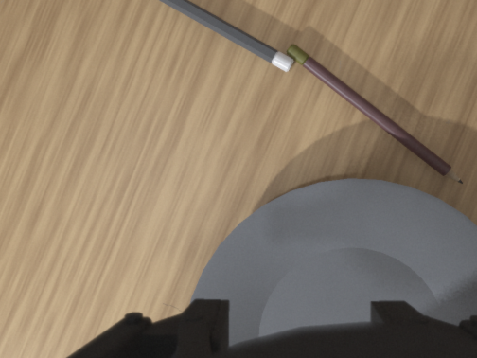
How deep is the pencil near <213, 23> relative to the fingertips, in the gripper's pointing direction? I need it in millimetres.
Roughly 127 mm.

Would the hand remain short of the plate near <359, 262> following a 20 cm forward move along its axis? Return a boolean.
False

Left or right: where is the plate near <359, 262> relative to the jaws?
Right.

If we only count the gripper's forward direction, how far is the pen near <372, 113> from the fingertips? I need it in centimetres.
Roughly 13 cm.

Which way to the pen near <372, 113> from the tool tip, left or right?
Right.

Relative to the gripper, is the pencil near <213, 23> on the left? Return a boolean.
True

